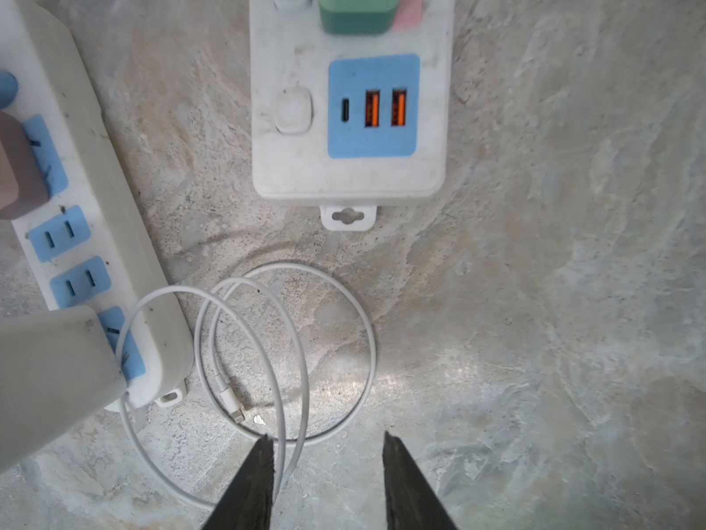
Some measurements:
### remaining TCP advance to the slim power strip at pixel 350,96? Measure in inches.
Around 2.8 in

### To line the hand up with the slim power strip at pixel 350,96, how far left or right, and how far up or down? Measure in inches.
0.3 in right, 3.8 in up

